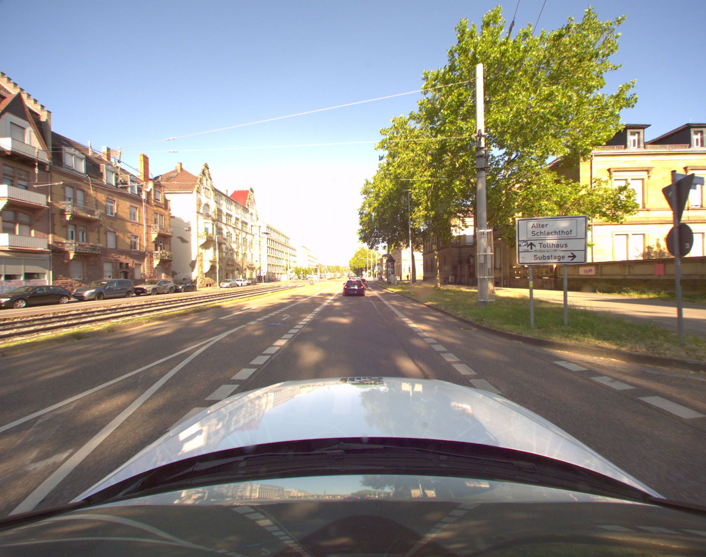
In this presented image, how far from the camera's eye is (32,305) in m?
17.7

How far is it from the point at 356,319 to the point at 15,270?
28765mm

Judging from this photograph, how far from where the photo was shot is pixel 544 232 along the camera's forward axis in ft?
22.3

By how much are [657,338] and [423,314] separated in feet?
21.9

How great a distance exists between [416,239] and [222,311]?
32238mm

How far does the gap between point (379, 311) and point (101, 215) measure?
107ft

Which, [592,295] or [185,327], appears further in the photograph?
[592,295]

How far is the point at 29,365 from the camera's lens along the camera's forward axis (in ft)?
15.6

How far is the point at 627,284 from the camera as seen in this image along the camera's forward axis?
542 inches

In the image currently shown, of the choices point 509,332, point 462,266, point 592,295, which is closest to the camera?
point 509,332

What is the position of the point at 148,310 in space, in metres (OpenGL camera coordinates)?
(-11.66, -1.82, -14.73)

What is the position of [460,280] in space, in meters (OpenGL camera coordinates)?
(13.61, -0.51, -34.95)

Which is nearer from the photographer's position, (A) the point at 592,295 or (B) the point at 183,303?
(A) the point at 592,295

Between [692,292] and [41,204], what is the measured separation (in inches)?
1652

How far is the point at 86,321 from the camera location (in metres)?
10.7

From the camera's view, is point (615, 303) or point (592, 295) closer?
point (615, 303)

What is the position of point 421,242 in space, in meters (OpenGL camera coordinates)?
(10.34, 5.56, -42.71)

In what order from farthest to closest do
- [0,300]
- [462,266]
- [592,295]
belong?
[462,266] → [0,300] → [592,295]

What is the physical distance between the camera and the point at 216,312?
39.6 feet

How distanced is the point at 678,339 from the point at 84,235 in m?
39.2

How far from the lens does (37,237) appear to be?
72.2ft

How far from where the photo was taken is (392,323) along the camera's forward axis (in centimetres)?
895

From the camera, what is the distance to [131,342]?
6469mm
